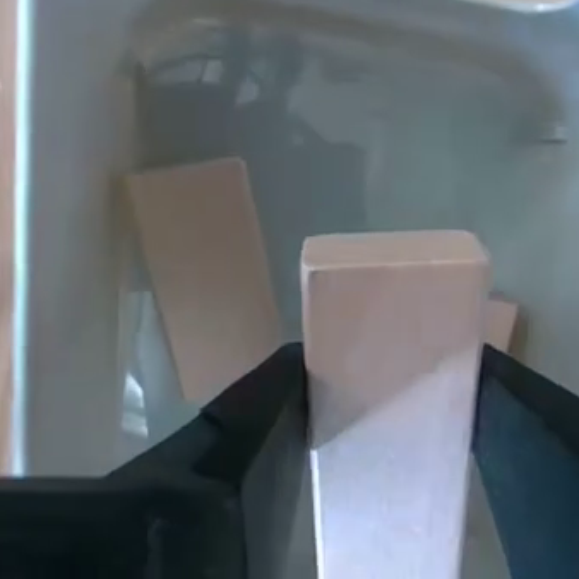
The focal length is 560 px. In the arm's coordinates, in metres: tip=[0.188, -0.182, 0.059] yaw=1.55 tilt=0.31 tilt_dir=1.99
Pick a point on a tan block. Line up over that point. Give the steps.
Tan block: pixel (394, 348)
Going straight down, the gripper lands at: (394, 372)
Gap right in the picture ≈ -0.005 m
Gap up in the picture ≈ 0.011 m
Picture right, in the arm's axes = (cos(yaw), sin(yaw)) = (cos(1.55), sin(1.55)) = (0.021, 1.000)
Picture up, in the arm's axes = (-sin(yaw), cos(yaw)) = (-1.000, 0.021)
Move = gap right · picture right + gap up · picture up = -0.005 · (0.021, 1.000) + 0.011 · (-1.000, 0.021) = (-0.011, -0.005) m
Goal = tip + move = (0.188, -0.182) + (-0.011, -0.005) = (0.177, -0.187) m
Distance to move = √((-0.011)² + (-0.005)²) = 0.012 m
Already lined up (within 0.02 m)? 0.012 < 0.02, so yes
